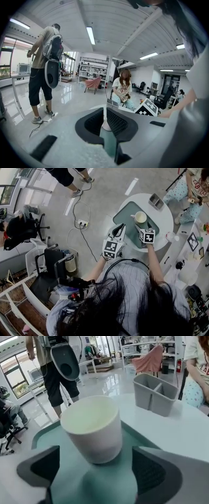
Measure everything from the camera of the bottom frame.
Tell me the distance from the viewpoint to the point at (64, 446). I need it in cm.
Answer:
It's 16.9 centimetres away.
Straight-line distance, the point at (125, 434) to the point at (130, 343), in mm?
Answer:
About 3497 millimetres.
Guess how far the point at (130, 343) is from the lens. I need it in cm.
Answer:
Around 213.8 centimetres.
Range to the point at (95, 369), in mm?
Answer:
I'd say 2628 millimetres.
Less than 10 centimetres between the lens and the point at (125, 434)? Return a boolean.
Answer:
False
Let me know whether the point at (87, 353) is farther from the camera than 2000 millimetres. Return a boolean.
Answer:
True
